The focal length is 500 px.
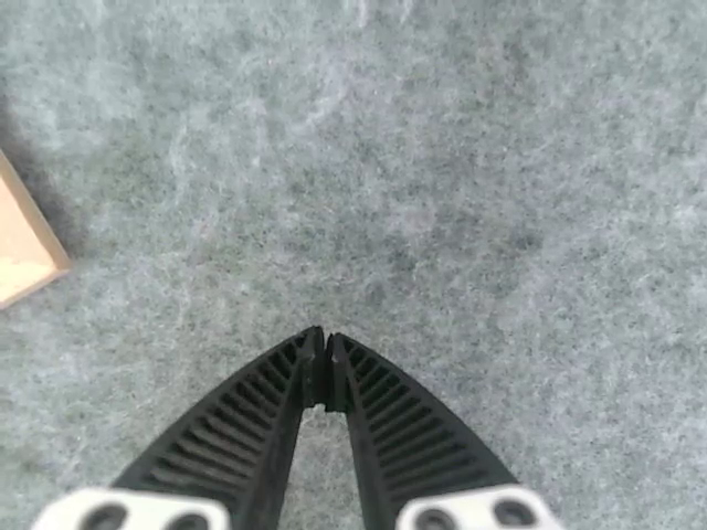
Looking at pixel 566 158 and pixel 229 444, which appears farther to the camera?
pixel 566 158

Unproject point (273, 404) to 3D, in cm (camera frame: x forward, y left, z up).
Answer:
(10.4, 1.5, -3.0)

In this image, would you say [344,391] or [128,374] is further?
[128,374]

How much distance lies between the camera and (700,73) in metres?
0.157

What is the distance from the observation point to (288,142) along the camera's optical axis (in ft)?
0.464

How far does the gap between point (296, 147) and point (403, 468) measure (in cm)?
9.1

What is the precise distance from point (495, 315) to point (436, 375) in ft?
0.083

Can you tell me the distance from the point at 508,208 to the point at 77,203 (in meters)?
0.122

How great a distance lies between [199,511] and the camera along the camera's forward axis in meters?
0.073

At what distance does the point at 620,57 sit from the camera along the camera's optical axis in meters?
0.154

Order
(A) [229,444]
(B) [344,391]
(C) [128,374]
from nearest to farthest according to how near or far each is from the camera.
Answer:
1. (A) [229,444]
2. (B) [344,391]
3. (C) [128,374]

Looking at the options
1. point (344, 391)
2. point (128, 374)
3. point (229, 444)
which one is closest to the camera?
point (229, 444)

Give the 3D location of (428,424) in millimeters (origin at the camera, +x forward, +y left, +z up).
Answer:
(97, -15, -32)

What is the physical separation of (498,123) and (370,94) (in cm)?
3.9

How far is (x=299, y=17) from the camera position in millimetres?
141

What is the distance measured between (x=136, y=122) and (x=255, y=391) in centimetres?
8.1

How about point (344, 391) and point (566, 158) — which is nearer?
point (344, 391)

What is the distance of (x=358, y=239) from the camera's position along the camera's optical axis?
0.145 metres

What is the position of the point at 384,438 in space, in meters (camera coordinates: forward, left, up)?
(0.095, -0.007, -0.034)

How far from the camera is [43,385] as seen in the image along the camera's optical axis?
0.447 feet

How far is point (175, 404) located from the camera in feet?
0.460

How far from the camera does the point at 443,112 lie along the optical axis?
0.147m

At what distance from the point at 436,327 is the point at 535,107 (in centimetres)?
7.2
